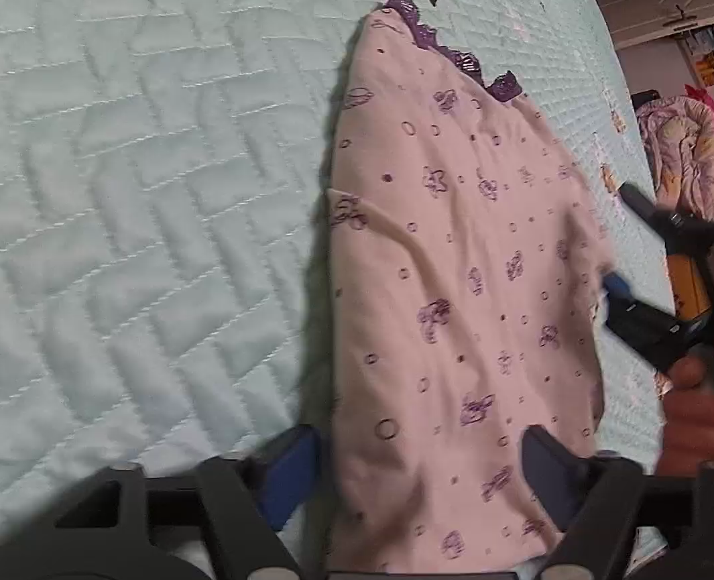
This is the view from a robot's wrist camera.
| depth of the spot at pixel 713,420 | 9.6 in |
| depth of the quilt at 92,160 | 4.4 in |
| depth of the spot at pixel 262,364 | 5.5 in |
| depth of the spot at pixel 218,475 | 3.5 in |
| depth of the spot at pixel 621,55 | 93.0 in |
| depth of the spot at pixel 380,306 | 6.1 in |
